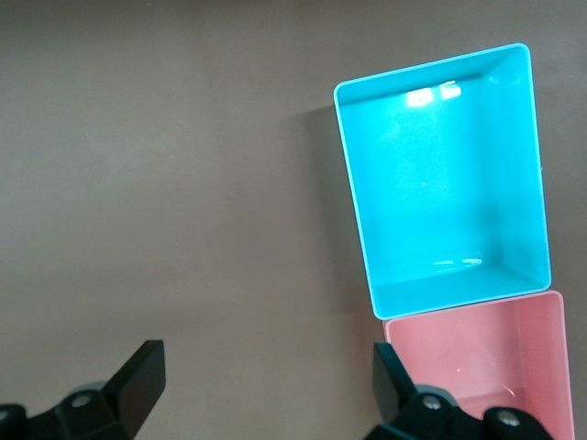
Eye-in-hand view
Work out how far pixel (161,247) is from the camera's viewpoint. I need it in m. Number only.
0.584

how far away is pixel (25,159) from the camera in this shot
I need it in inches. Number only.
22.4

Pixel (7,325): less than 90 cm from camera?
yes

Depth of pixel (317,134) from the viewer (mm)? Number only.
547

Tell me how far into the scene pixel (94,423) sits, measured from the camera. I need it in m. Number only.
0.096

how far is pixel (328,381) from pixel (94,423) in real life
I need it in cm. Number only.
57.1

